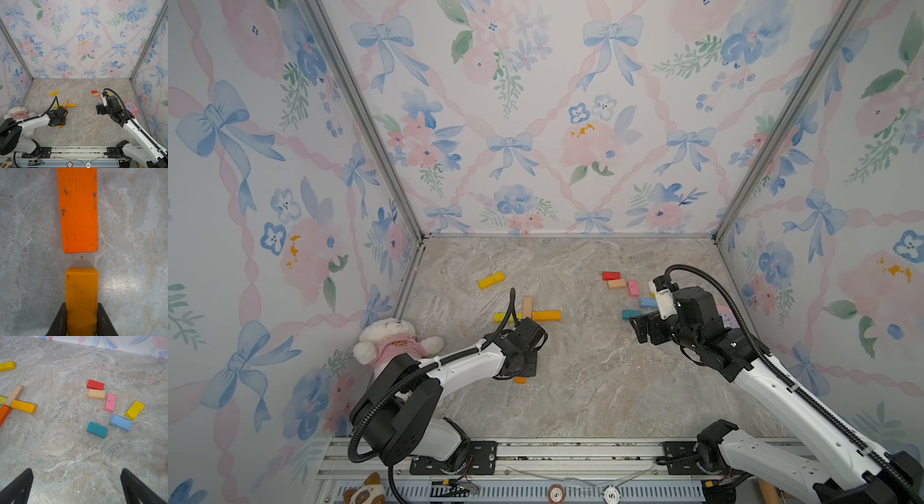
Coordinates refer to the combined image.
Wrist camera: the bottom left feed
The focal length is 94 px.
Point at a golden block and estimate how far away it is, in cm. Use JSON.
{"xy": [23, 406], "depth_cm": 33.7}
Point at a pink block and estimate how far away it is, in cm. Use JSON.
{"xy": [110, 402], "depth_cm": 32.5}
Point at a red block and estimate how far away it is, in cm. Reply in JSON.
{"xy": [95, 384], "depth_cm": 35.6}
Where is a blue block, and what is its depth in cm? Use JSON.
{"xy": [121, 423], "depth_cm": 29.8}
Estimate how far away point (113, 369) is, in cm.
39.7
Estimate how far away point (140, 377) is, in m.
0.374
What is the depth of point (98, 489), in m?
0.250
